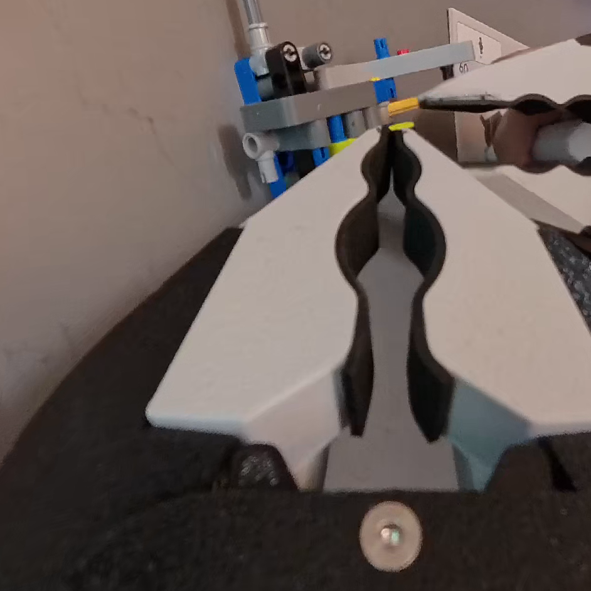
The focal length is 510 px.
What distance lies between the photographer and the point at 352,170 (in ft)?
0.359

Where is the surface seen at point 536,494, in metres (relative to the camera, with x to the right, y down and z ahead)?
(0.026, 0.021, 0.056)

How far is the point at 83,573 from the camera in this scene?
0.059m

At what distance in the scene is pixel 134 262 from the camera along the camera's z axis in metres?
0.150

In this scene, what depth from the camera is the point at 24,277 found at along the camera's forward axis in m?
0.134

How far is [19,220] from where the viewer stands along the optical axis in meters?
0.132

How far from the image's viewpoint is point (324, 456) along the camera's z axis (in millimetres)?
195

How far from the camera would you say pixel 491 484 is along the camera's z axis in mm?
61

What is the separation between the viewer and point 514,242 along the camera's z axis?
0.088 metres

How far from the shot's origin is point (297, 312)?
0.274ft
